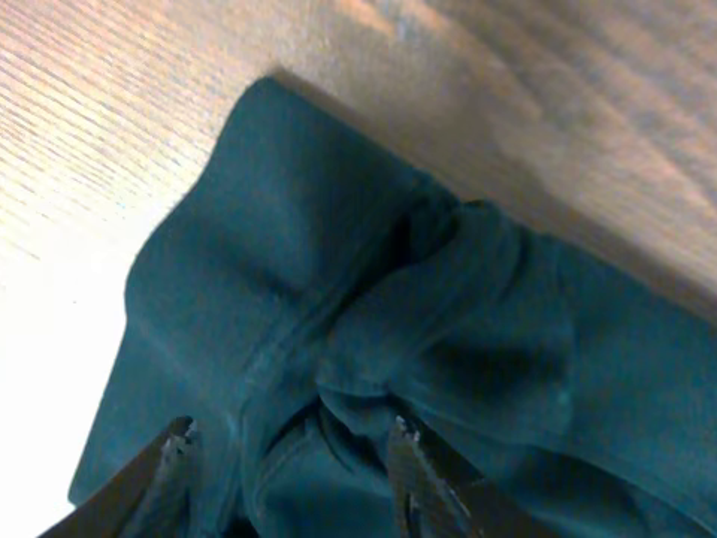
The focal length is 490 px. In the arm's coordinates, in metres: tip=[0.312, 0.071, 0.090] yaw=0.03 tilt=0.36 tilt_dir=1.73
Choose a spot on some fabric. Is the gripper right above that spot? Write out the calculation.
Fabric: at (344, 296)
Going straight down, the gripper lands at: (304, 338)
Error right in the image ≈ 0.014 m
Error up in the image ≈ 0.016 m
Image right, in the arm's axes = (cos(yaw), sin(yaw)) = (cos(0.03), sin(0.03)) = (1.000, 0.030)
Image up, in the arm's axes = (-sin(yaw), cos(yaw)) = (-0.030, 1.000)
Move = error right · image right + error up · image up = 0.014 · (1.000, 0.030) + 0.016 · (-0.030, 1.000) = (0.014, 0.016) m
Goal = tip + move = (0.312, 0.071) + (0.014, 0.016) = (0.326, 0.087) m
Length of the move = √(0.014² + 0.016²) = 0.021 m
Lined up (within 0.02 m)? 0.021 ≥ 0.02, so no
